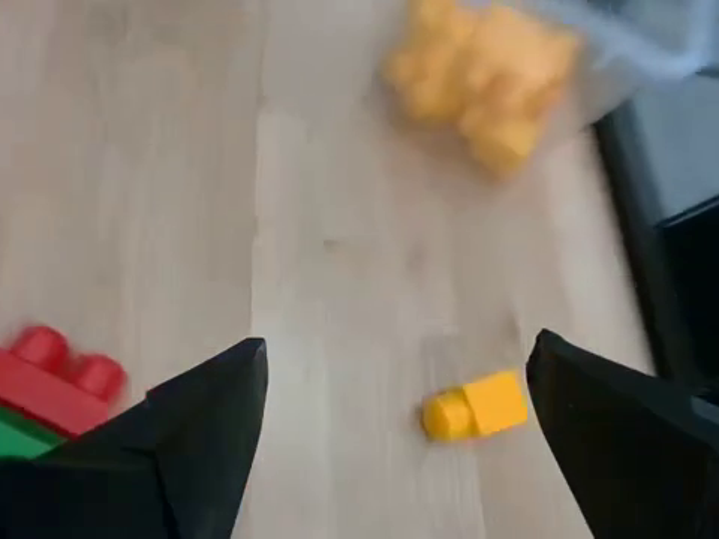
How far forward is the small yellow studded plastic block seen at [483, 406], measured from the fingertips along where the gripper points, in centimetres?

13.9 centimetres

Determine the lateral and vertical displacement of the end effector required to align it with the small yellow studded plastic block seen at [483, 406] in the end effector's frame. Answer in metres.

right 0.066 metres, down 0.116 metres

